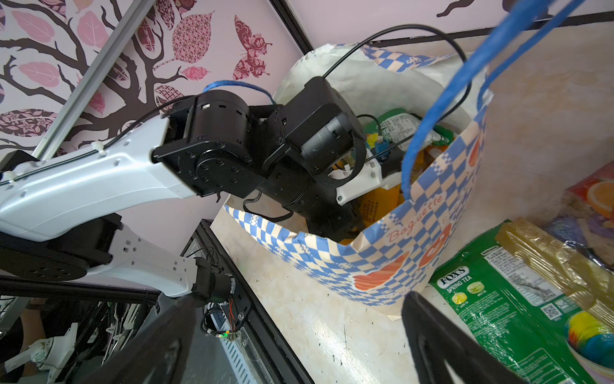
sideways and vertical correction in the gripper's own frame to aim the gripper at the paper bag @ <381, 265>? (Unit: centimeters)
right by 7 centimeters, down by 5 centimeters
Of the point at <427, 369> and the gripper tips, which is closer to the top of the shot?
the gripper tips
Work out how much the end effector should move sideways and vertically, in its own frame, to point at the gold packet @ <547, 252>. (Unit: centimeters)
right by 28 centimeters, down by 8 centimeters
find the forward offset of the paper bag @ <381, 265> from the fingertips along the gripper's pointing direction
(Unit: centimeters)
7 centimeters
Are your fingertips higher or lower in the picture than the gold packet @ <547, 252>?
lower
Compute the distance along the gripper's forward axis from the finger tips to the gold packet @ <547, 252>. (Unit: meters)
0.12 meters
